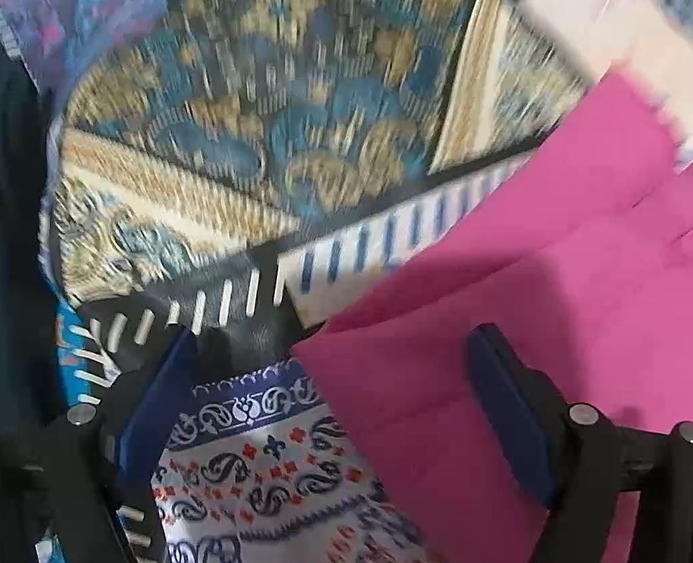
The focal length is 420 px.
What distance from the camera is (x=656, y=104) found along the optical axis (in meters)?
0.137

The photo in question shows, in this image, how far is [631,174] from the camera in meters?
0.126

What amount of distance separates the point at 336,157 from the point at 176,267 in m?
0.066

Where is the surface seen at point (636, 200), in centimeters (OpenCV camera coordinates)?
(10.9, -2.6, 12.5)

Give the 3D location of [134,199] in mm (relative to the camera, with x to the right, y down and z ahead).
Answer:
(-75, -27, 132)

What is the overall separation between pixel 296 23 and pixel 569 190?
120 millimetres

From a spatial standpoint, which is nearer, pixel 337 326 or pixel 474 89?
pixel 337 326

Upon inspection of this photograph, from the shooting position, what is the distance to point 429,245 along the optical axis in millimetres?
135

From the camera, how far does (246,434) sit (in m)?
0.121

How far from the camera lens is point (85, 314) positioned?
125 millimetres

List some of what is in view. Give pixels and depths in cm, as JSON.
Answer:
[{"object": "bedspread", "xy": [277, 112], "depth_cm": 13.6}, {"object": "pink pants", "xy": [600, 327], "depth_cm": 11.3}]

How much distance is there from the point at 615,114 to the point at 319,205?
0.125 meters

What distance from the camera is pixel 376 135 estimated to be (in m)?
0.137

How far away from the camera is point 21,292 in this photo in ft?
0.424

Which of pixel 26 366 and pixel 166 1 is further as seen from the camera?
pixel 166 1

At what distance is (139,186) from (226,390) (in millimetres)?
77

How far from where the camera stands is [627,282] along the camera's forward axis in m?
0.116

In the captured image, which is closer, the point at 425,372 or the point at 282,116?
the point at 425,372
